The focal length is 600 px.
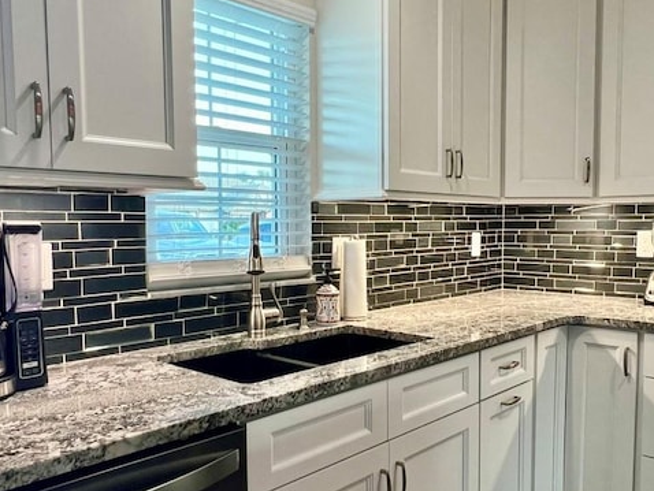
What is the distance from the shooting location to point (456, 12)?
7.84 feet

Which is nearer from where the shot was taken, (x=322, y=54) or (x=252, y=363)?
(x=252, y=363)

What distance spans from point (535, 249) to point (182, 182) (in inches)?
85.1

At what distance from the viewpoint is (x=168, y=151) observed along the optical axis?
150cm

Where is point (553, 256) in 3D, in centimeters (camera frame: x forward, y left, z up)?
(305, -118, -6)

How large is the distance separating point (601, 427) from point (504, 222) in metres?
1.26

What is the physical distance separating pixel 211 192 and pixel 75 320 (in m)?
0.62

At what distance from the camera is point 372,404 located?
5.11 feet

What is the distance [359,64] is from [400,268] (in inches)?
35.3

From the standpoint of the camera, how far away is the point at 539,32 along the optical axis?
8.65 ft

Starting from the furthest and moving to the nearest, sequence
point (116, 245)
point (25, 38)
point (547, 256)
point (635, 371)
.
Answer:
point (547, 256)
point (635, 371)
point (116, 245)
point (25, 38)

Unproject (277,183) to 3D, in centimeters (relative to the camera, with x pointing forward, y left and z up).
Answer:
(226, 19, 23)

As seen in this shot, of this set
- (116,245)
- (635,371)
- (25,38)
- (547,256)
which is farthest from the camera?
(547,256)

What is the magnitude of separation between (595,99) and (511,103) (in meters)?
0.38

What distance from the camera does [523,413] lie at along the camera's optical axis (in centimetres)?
213

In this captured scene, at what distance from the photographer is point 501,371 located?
6.61 ft

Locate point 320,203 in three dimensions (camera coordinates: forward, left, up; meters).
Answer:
(2.33, 0.02, 0.16)

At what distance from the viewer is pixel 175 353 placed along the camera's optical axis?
5.70 ft

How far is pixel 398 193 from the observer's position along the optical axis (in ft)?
7.16

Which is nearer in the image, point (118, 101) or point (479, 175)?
point (118, 101)

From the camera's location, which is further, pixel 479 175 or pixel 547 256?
pixel 547 256

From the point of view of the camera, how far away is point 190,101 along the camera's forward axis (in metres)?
1.54

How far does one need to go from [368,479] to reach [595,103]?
6.47ft
